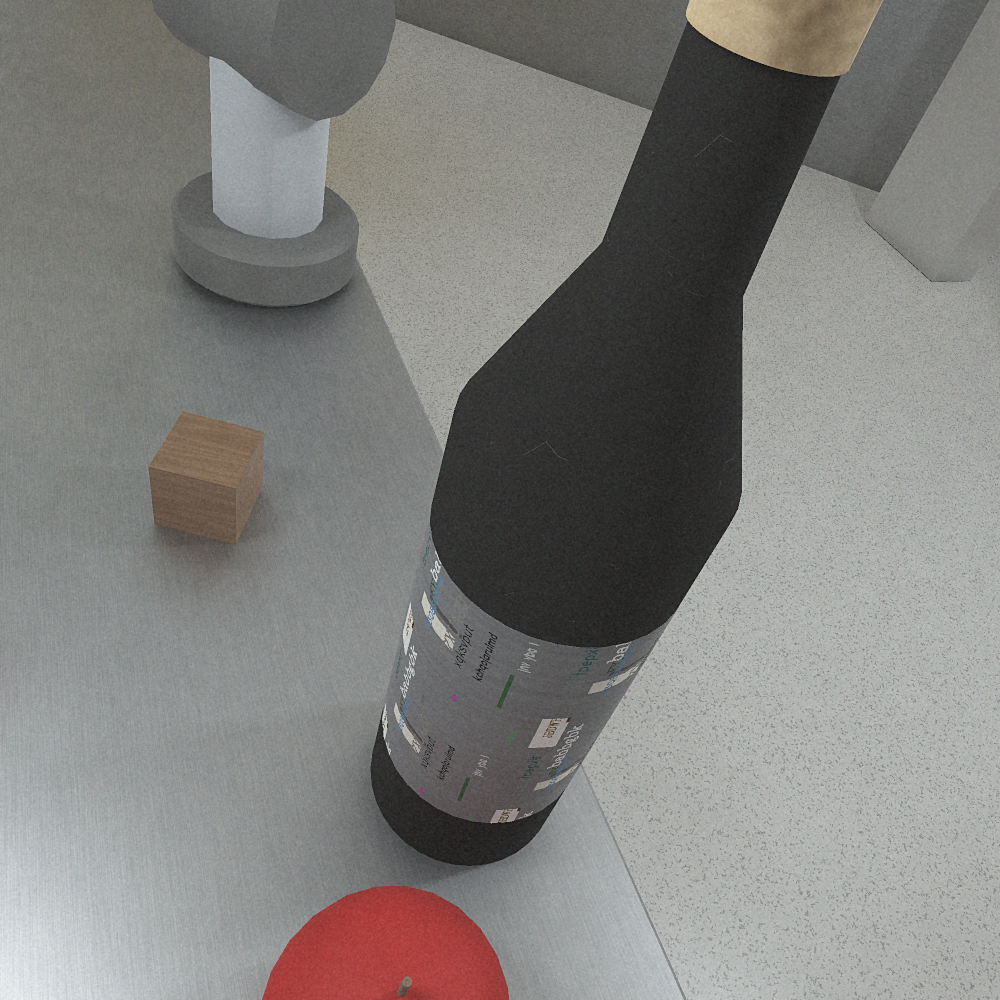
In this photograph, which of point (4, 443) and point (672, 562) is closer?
point (672, 562)

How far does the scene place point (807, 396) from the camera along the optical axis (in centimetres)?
178.1

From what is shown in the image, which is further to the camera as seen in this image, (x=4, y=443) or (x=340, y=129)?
(x=340, y=129)

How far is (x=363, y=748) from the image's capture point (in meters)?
0.348

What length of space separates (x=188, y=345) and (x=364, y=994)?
369 millimetres

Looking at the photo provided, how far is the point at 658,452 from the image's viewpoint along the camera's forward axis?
0.184 m

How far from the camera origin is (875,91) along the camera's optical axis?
2456 mm

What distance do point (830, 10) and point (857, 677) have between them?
1305mm

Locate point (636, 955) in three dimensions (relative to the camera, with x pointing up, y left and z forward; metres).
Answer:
(-0.168, -0.050, 0.317)

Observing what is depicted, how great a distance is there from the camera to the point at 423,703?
266 mm

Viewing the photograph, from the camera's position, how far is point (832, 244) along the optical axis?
2.304m

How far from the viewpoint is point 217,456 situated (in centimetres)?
38.6

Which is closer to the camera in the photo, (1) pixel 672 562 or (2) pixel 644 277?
(2) pixel 644 277

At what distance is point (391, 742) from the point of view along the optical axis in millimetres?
300

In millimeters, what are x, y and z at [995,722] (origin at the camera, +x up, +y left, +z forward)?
(-334, -744, 1294)

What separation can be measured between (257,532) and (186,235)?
0.686 feet

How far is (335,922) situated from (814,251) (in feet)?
7.597

